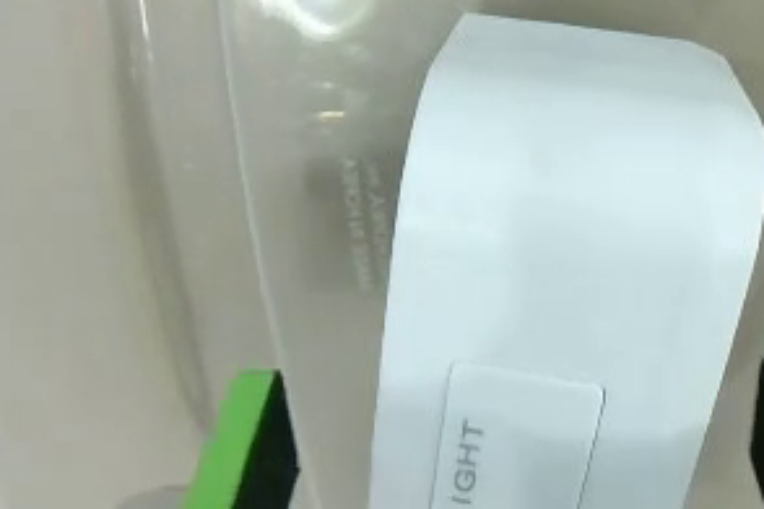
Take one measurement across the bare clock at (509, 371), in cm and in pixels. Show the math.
True size ≈ 4.5 cm
Endpoints: (383, 355), (716, 398)
Apparent size = √((716 - 383)² + (398 - 355)²) = 336 px
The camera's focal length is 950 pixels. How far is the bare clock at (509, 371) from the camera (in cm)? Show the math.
Distance = focal length · true size / apparent size = 950 · 4.5 / 336 = 12.7 cm
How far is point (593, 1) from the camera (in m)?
0.18
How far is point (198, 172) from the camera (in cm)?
19.6
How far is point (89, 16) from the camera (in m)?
0.18
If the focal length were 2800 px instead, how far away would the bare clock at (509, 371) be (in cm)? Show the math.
Distance = focal length · true size / apparent size = 2800 · 4.5 / 336 = 37.5 cm
